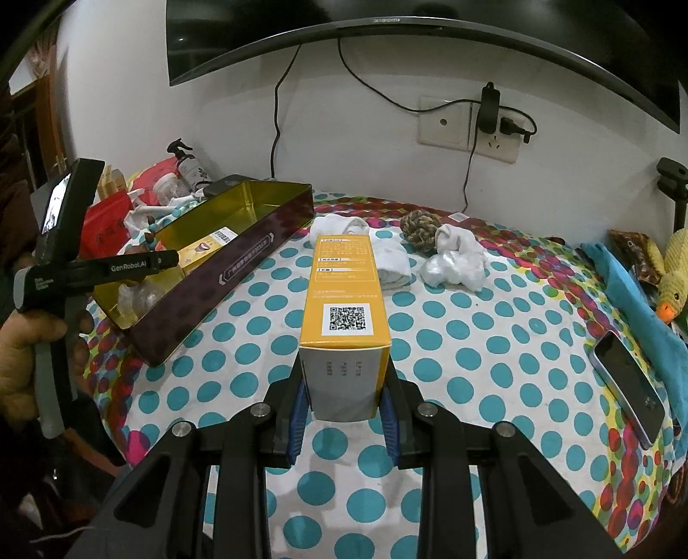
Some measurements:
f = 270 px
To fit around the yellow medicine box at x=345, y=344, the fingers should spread 0.029m.
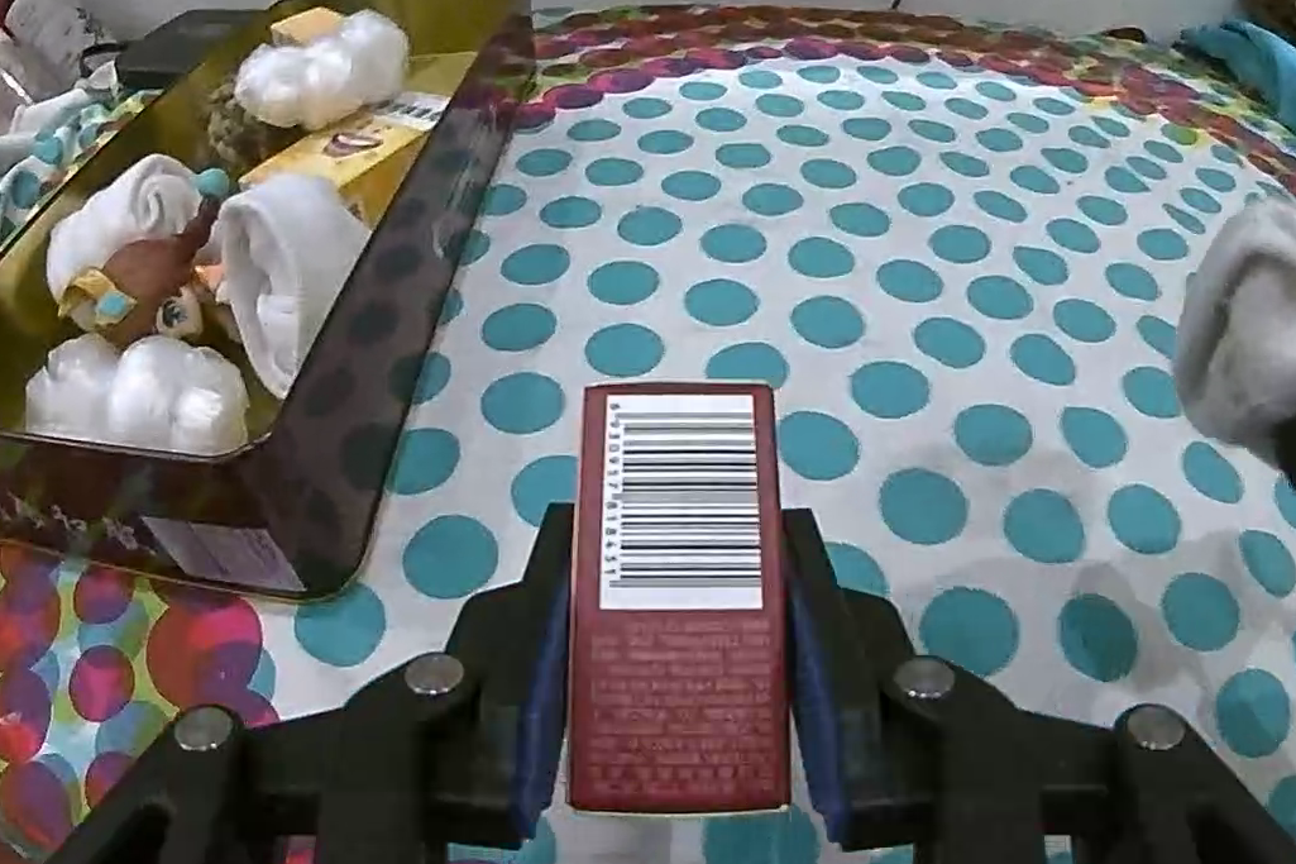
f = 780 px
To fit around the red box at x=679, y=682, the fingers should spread 0.027m.
